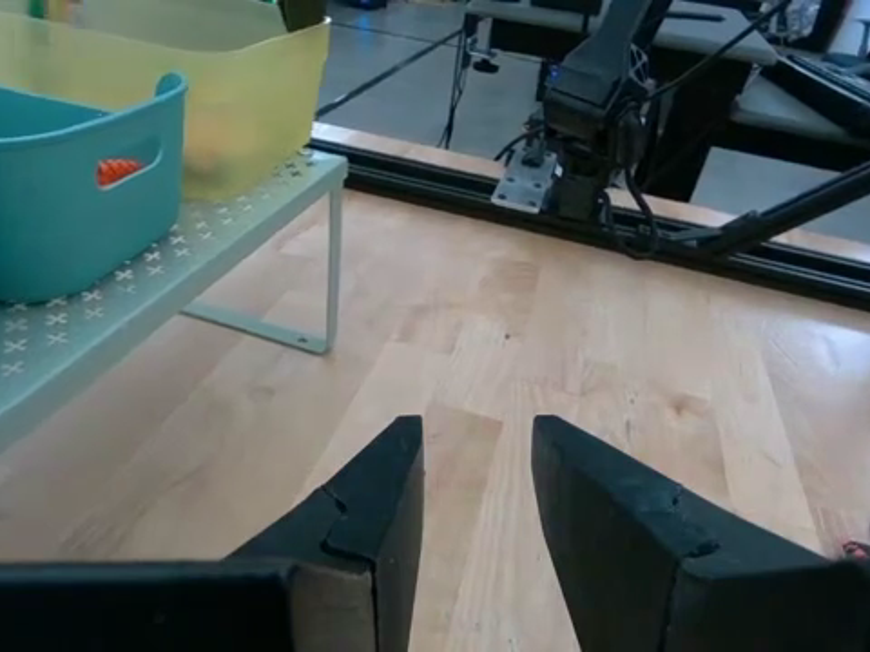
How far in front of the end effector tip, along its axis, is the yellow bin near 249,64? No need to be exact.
about 18 centimetres
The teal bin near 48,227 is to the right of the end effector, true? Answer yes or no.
no
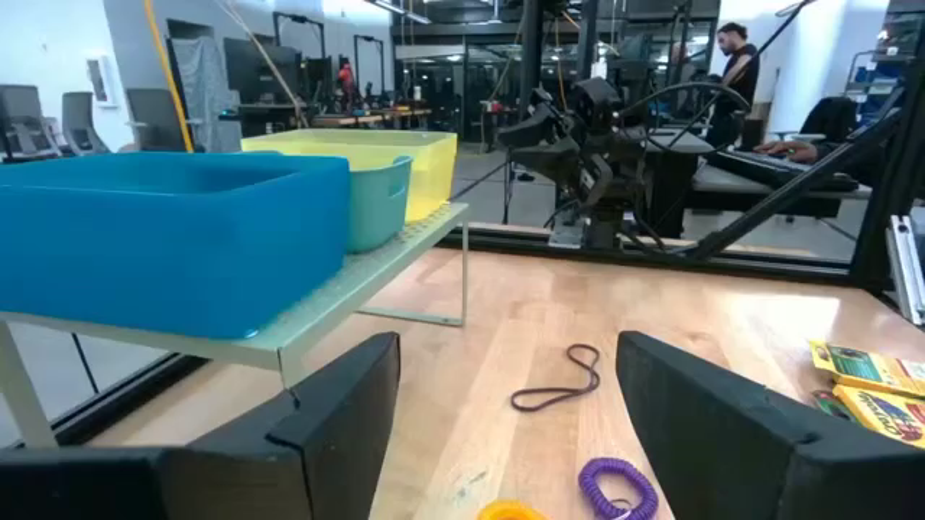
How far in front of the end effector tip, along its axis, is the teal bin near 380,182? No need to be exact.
about 23 centimetres
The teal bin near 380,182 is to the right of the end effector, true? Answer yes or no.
no
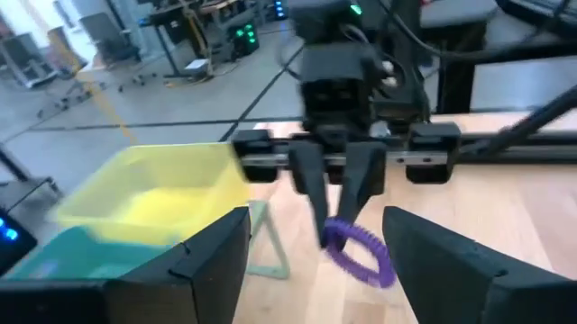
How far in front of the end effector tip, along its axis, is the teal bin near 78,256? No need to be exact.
about 15 centimetres
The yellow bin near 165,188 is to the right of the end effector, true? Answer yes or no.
no
